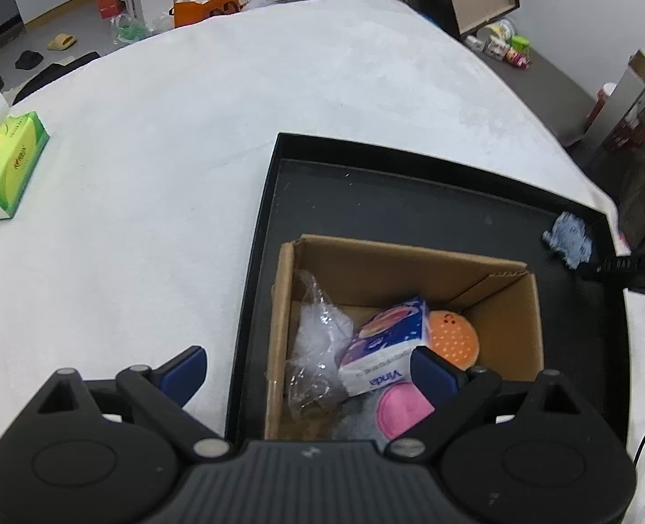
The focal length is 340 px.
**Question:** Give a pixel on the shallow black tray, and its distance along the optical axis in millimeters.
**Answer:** (265, 221), 274 millimetres

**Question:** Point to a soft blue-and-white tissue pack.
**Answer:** (384, 353)

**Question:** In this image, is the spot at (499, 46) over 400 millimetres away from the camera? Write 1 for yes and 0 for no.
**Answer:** 1

